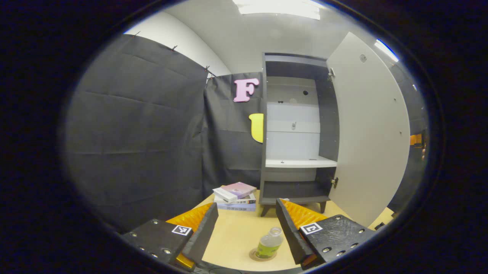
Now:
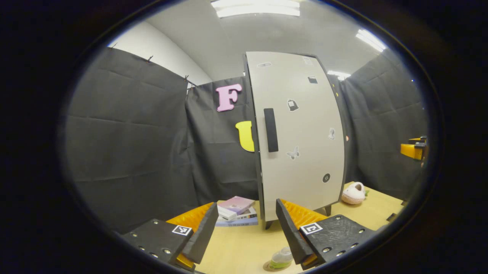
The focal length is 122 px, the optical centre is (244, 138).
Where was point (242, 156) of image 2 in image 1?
[251, 146]
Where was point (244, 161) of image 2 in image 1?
[252, 150]
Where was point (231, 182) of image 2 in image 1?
[237, 169]
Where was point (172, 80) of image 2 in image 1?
[194, 69]
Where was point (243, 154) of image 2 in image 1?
[252, 144]
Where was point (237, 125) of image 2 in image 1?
[250, 116]
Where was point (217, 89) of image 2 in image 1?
[235, 81]
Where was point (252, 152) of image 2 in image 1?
[260, 142]
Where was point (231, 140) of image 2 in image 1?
[243, 130]
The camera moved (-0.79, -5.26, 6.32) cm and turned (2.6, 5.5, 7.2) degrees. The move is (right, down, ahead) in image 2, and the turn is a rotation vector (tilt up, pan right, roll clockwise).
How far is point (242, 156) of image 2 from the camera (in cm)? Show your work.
In image 1: (251, 146)
Lens distortion: small
Corrected for the turn = (251, 146) rotated by (-2.6, -5.5, -7.2) degrees = (241, 151)
Disparity in y = 151 - 156 = -5 px, too small to triangulate
Depth by eye ~ 102.3 cm
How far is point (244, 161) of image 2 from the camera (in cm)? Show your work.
In image 1: (252, 150)
Lens distortion: small
Corrected for the turn = (252, 150) rotated by (-2.6, -5.5, -7.2) degrees = (242, 155)
Disparity in y = 155 - 161 = -6 px, too small to triangulate
Depth by eye ~ 101.2 cm
